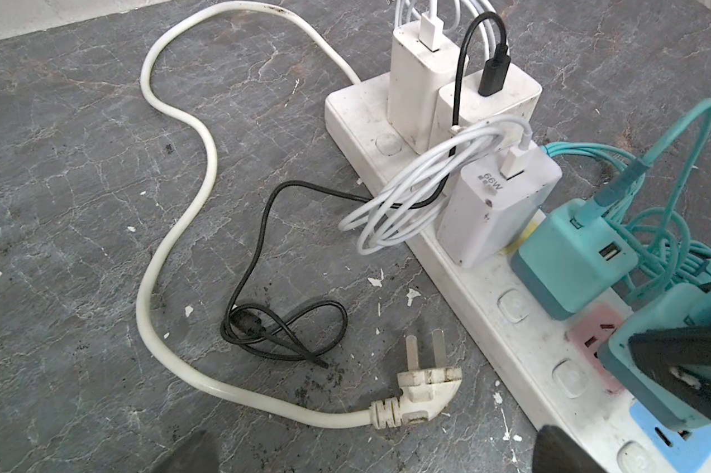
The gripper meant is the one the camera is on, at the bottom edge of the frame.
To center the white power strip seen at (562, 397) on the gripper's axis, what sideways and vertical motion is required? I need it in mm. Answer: To center the white power strip seen at (562, 397) on the tool axis, the gripper moves 91 mm right and 59 mm down.
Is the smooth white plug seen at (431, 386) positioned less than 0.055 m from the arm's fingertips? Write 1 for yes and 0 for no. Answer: 0
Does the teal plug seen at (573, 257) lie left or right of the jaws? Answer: I'm going with right.
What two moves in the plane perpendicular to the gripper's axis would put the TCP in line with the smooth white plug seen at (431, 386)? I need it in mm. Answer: In the gripper's frame, pointing the fingers straight at the smooth white plug seen at (431, 386) calls for a shift of 27 mm right and 56 mm down.
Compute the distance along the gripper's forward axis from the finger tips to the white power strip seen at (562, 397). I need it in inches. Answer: The white power strip seen at (562, 397) is 2.8 in ahead.
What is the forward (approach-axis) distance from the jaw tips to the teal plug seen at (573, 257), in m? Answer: Around 0.091 m forward.
